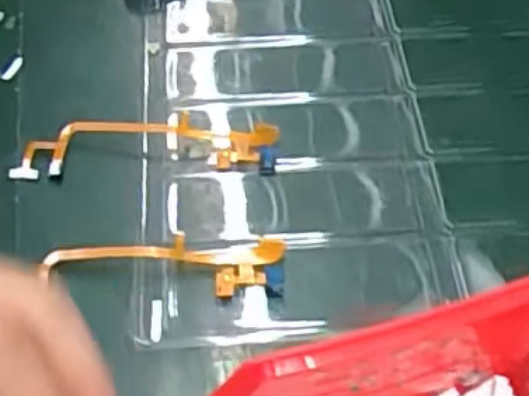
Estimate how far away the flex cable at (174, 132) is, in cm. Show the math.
Opposite edges: (24, 150), (279, 139)
Physical size: about 12.5 cm
Size in pixels = sqrt((279 - 24)^2 + (150 - 139)^2) = 255 px
Focal length: about 790 px
Distance from the camera = focal length * physical size / size in pixels = 790 * 12.5 / 255 = 38.7 cm
